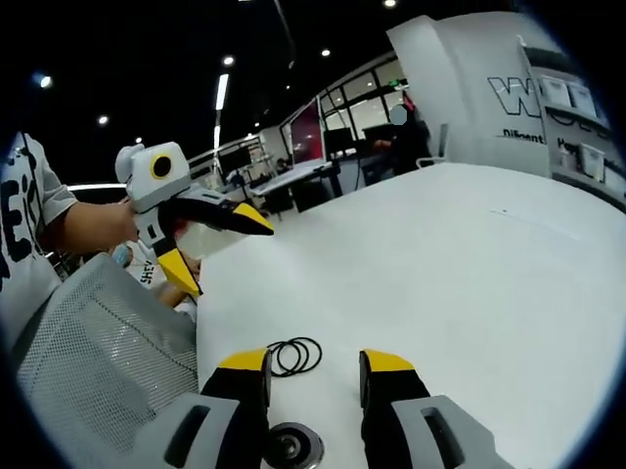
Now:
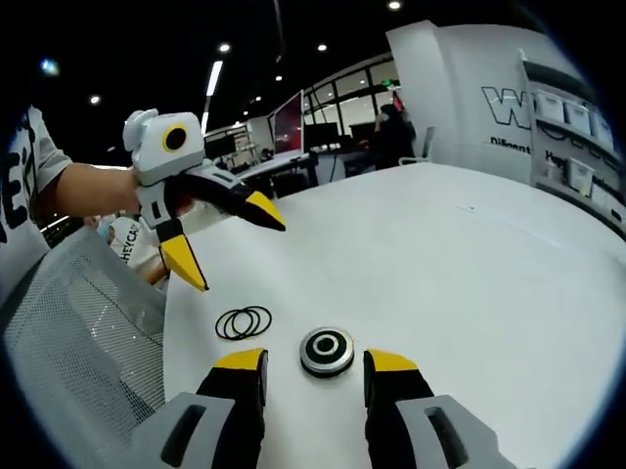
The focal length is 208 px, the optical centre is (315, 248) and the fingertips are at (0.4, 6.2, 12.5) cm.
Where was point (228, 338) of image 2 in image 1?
[274, 375]
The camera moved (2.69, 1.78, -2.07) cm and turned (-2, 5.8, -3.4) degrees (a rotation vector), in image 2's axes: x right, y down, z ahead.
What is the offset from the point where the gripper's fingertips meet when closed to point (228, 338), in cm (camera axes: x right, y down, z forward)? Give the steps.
In image 1: (274, 375)
Lens distortion: too large to triangulate
Estimated depth ~ 18.1 cm
Right of the camera ~ -8.7 cm
Down from the camera ~ 9.0 cm
Offset = (right, down, depth) - fingertips = (-8.7, 9.0, 18.1) - (0.4, 6.2, 12.5) = (-9.1, 2.8, 5.6) cm
Between the fingers? no
